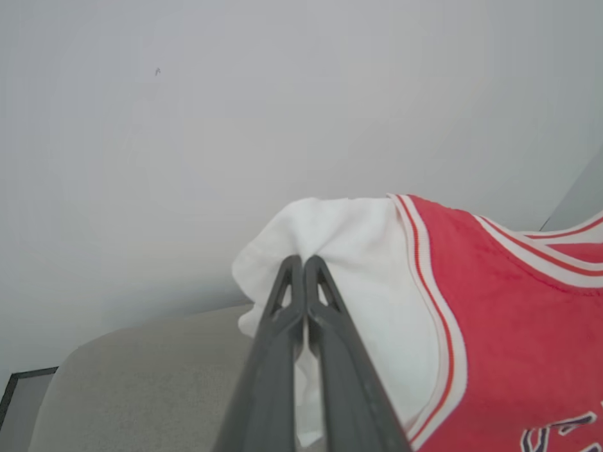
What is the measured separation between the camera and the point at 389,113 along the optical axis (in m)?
0.422

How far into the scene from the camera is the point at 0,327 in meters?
0.618

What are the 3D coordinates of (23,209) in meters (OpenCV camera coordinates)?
(-0.404, -0.024, 0.449)

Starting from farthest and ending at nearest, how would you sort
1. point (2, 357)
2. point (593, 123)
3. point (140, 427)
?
1. point (2, 357)
2. point (593, 123)
3. point (140, 427)

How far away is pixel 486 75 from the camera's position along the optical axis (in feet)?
1.323

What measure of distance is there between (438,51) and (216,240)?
43.1 cm

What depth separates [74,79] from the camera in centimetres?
34.0

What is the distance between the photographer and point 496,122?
0.456m

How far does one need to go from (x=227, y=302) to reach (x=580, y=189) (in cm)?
74.0

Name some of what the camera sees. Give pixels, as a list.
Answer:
- garment (539, 329)

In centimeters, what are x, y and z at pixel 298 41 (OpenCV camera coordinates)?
(-0.4, -20.7, 34.6)

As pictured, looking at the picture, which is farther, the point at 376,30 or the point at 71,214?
the point at 71,214

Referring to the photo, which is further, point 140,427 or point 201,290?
point 201,290

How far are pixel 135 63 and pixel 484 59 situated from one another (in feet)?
1.380

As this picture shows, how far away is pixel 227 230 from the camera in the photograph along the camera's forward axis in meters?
0.533

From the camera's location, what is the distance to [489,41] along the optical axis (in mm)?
373

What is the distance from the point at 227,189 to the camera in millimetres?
473

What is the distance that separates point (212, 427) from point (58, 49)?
18.35 inches
